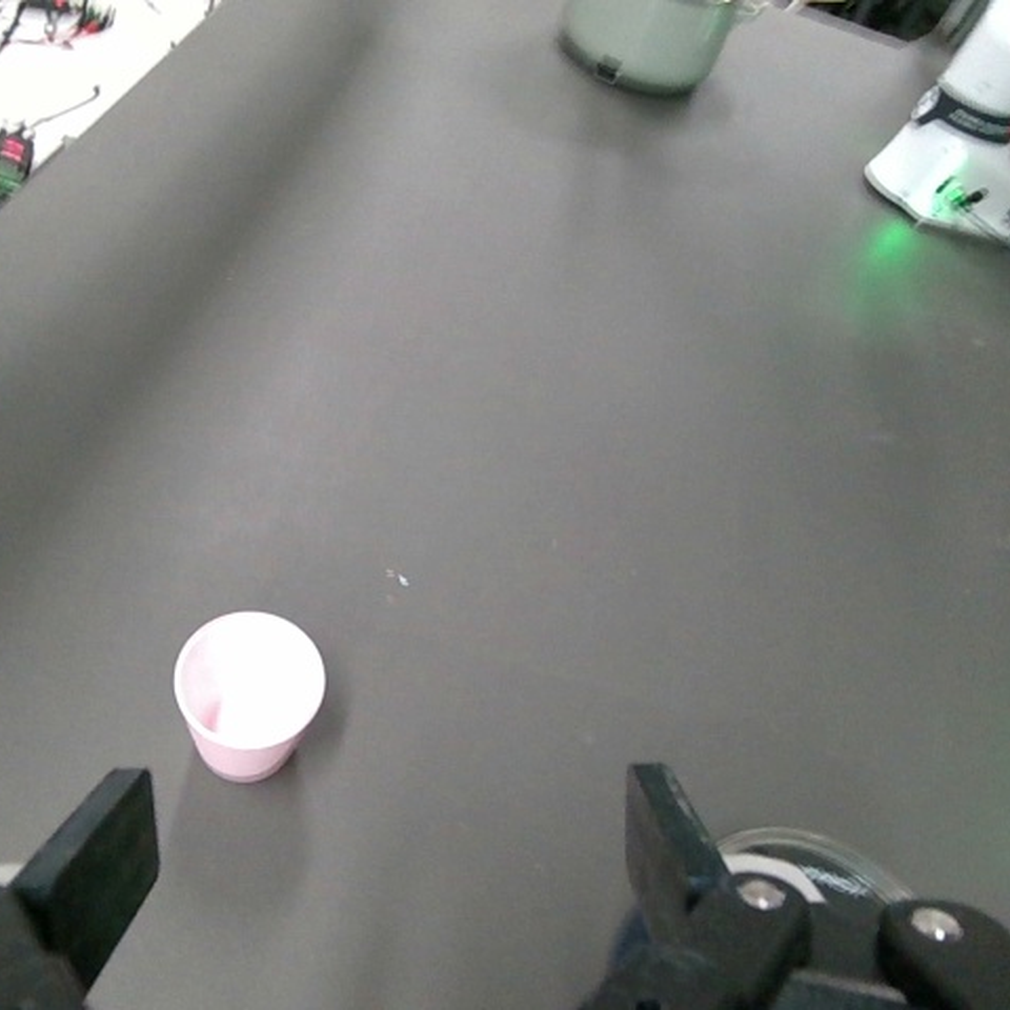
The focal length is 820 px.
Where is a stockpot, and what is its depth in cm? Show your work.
Pixel: (651, 38)
Edge pixels: (562, 48), (722, 48)
Apparent size = 722 − 562 = 160 px
Physical size ≈ 22.9 cm
Distance from the camera = focal length × physical size ÷ apparent size = 820 × 22.9 ÷ 160 = 117.4 cm
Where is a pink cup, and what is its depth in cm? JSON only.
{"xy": [247, 691], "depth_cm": 48.0}
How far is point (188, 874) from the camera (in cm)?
43.9
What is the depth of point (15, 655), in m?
0.49
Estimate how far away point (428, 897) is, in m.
0.46
